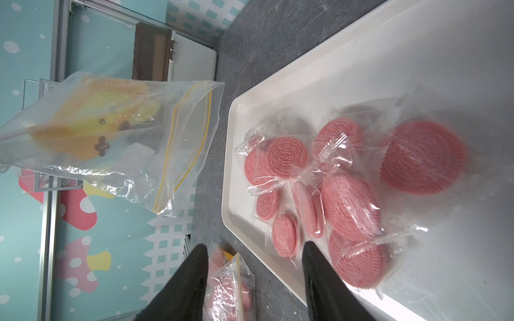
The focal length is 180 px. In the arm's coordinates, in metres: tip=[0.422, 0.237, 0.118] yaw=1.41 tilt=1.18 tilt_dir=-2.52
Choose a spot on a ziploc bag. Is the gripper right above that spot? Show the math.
Ziploc bag: at (229, 303)
Spot straight below the gripper: (351, 242)
Error right in the image: about -0.191 m
Error up in the image: about -0.106 m
Image right, in the arm's axes = (cos(yaw), sin(yaw)) = (cos(1.41), sin(1.41)) = (0.160, 0.987)
Image up, in the arm's axes = (-sin(yaw), cos(yaw)) = (-0.987, 0.160)
Move = error right * image right + error up * image up = -0.191 * (0.160, 0.987) + (-0.106) * (-0.987, 0.160) = (0.074, -0.205) m
Goal = tip + move = (0.422, 0.237) + (0.074, -0.205) = (0.496, 0.032) m
Length of the move = sqrt(0.074^2 + (-0.205)^2) = 0.218 m
Lined up (within 0.02 m)? 0.218 >= 0.02, so no
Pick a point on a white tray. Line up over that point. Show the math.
White tray: at (439, 42)
Spot straight below the gripper: (351, 242)
Error right in the image: about 0.068 m
Error up in the image: about 0.118 m
Image right, in the arm's axes = (cos(yaw), sin(yaw)) = (cos(1.41), sin(1.41)) = (0.160, 0.987)
Image up, in the arm's axes = (-sin(yaw), cos(yaw)) = (-0.987, 0.160)
Move = error right * image right + error up * image up = 0.068 * (0.160, 0.987) + 0.118 * (-0.987, 0.160) = (-0.106, 0.086) m
Goal = tip + move = (0.422, 0.237) + (-0.106, 0.086) = (0.316, 0.323) m
Length of the move = sqrt((-0.106)^2 + 0.086^2) = 0.136 m
Lined up before moving (within 0.02 m)? 0.136 >= 0.02, so no
